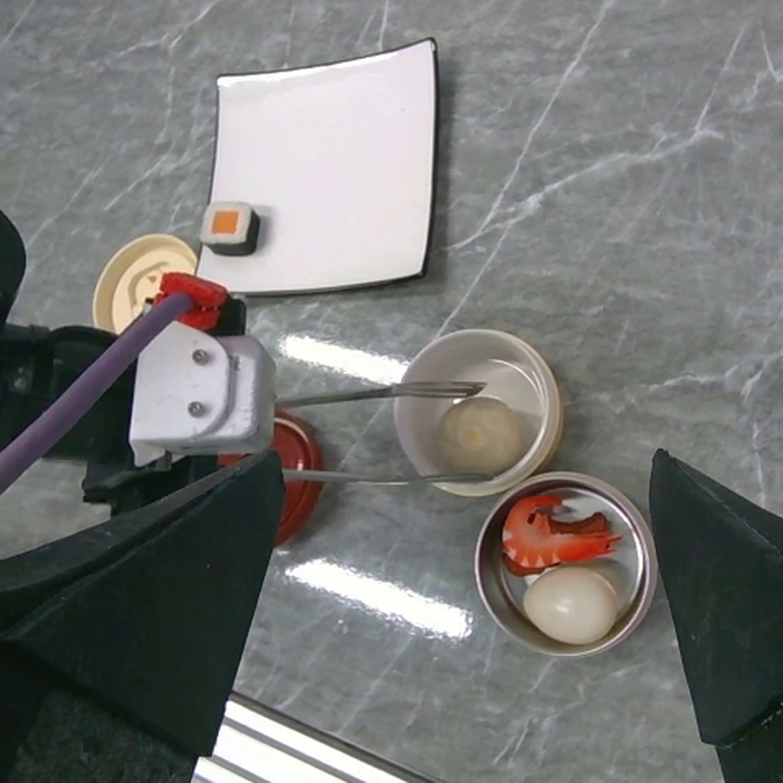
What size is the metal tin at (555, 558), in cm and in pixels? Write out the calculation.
Physical size ≈ 11.6 cm
Edge pixels: (484, 523), (648, 605)
Size in the image = √((648 − 484)² + (605 − 523)²) = 183 px
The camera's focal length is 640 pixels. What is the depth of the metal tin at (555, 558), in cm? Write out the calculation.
Distance = focal length × physical size ÷ size in the image = 640 × 11.6 ÷ 183 = 40.6 cm
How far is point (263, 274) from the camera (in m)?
0.545
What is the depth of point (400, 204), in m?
0.525
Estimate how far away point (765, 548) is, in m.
0.089
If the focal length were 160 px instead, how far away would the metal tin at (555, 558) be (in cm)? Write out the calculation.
Distance = focal length × physical size ÷ size in the image = 160 × 11.6 ÷ 183 = 10.1 cm
